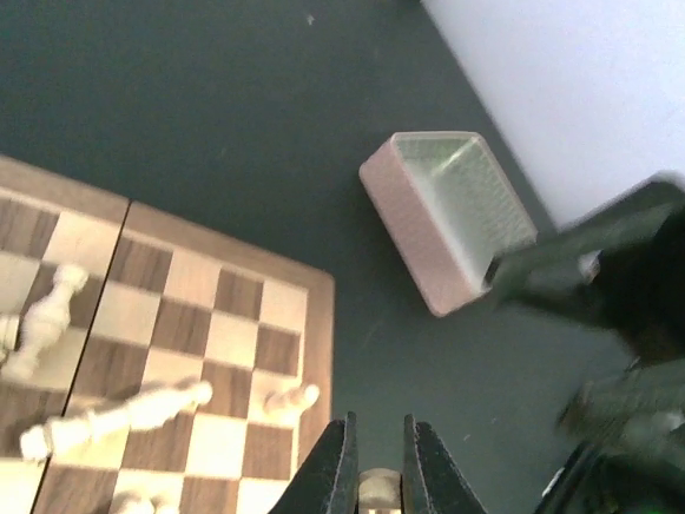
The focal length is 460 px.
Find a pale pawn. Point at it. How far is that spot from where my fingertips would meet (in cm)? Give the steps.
Where the fingertips would meet: pixel (381, 445), depth ≈ 9.6 cm
Pale pawn: pixel (45, 321), depth ≈ 20.5 cm
Forward = object depth − fingertip depth = 20.5 − 9.6 = 10.9 cm
Right of the fingertips ≈ -15.0 cm
Down from the fingertips ≈ -1.7 cm
Total distance = √(forward² + right² + down²) = √(10.9² + (-15.0)² + (-1.7)²) = 18.6 cm
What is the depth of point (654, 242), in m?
0.166
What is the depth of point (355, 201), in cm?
43.7
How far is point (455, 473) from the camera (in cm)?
6.8
